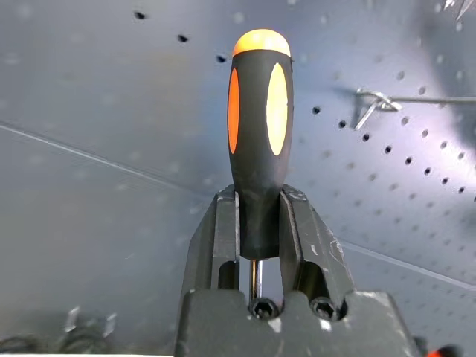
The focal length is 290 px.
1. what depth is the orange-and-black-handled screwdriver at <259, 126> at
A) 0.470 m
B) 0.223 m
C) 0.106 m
C)
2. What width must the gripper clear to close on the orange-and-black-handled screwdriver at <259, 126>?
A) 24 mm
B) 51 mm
A)
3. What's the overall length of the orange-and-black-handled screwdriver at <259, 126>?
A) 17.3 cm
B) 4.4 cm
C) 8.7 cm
C)
